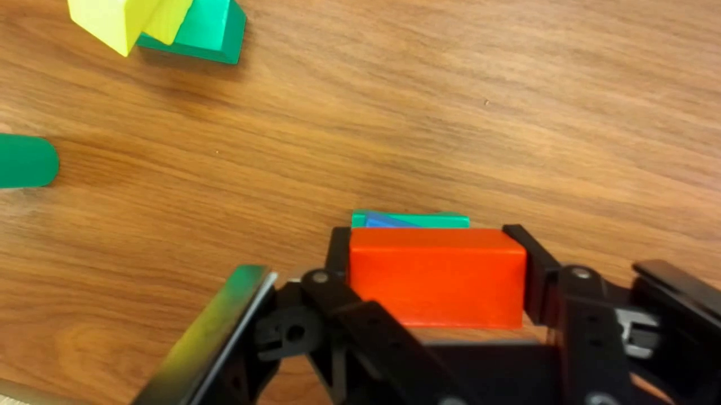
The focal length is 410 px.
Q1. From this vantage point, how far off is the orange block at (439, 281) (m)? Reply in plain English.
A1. 0.140 m from the camera.

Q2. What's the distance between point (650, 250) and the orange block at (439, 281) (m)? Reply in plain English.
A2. 0.175 m

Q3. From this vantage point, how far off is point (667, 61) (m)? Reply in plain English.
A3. Approximately 0.232 m.

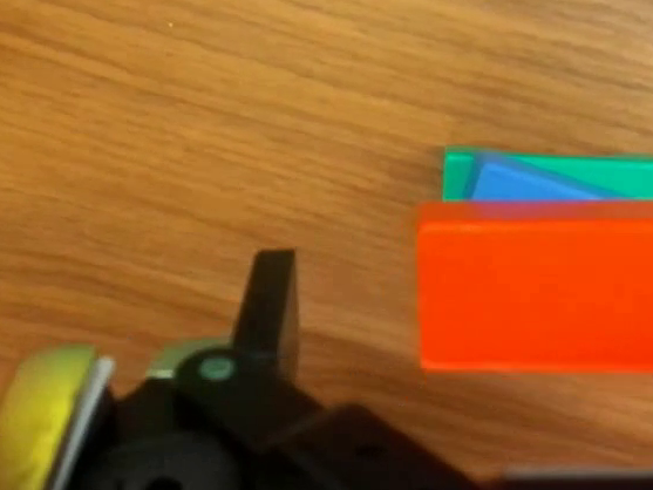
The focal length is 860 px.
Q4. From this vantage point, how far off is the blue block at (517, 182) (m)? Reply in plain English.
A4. 0.205 m from the camera.

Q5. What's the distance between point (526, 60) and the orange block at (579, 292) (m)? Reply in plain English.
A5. 0.107 m

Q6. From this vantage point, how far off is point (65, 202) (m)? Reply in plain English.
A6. Approximately 0.268 m.

